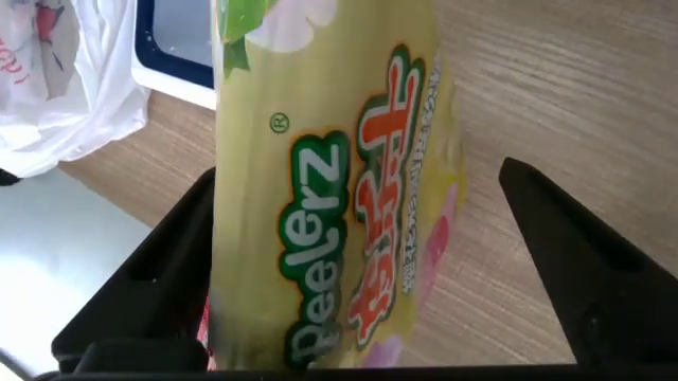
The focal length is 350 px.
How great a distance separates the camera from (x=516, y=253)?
8.21 inches

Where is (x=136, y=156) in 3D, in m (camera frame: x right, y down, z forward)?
(-0.169, -0.028, 0.291)

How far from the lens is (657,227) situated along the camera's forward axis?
185 mm

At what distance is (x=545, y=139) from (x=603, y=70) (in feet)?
0.142

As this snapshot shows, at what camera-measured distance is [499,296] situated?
0.215 metres

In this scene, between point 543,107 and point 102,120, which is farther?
point 102,120

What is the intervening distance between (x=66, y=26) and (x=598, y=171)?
411 mm

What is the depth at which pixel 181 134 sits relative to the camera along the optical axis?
276 millimetres

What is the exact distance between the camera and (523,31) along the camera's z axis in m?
0.191

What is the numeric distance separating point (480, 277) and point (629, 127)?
0.374 ft

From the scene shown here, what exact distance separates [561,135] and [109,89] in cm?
29.4

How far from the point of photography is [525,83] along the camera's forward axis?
193mm

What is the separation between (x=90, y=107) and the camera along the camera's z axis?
249mm

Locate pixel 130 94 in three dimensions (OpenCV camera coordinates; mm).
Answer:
(-157, -72, 262)

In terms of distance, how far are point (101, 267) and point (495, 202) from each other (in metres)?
1.476

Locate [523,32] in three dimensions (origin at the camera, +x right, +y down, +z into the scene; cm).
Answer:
(10.3, -8.7, 19.1)

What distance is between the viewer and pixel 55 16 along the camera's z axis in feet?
0.979

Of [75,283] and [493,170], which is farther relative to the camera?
[75,283]

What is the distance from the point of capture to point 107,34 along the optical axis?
8.91 inches

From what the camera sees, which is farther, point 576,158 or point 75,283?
point 75,283

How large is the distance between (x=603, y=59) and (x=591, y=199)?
0.075 metres

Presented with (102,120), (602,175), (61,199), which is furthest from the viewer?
(61,199)

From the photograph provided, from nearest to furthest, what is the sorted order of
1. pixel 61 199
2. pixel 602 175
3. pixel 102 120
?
1. pixel 602 175
2. pixel 102 120
3. pixel 61 199
